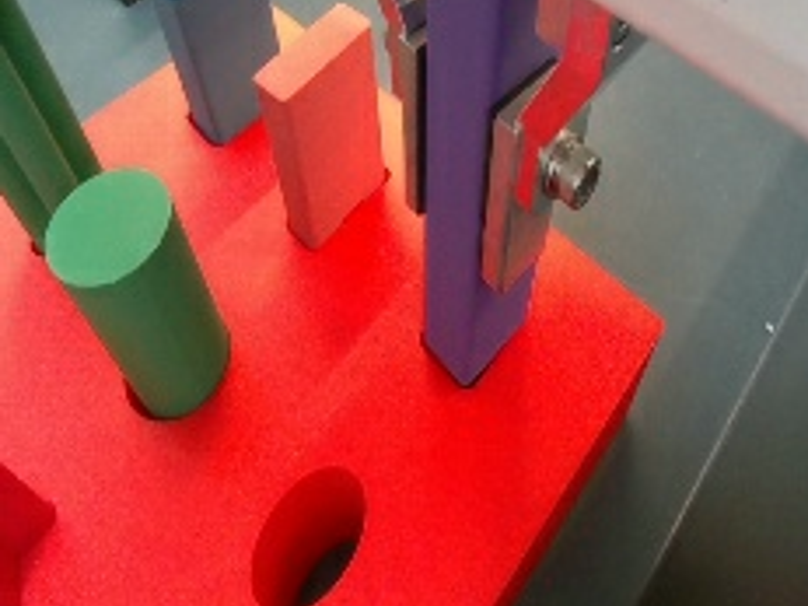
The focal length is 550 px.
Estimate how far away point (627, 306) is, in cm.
19.3
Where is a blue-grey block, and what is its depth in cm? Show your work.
Pixel: (215, 19)
Opposite edges: (172, 48), (271, 14)
Apparent size = √((271 − 172)² + (48 − 14)²) = 105 px
Actual size ≈ 4.0 cm
Depth = focal length × actual size ÷ apparent size = 550 × 4.0 ÷ 105 = 21.0 cm
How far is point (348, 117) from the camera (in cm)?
18.9
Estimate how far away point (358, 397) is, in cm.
17.8
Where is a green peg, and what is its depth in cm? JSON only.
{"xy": [120, 246], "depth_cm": 14.1}
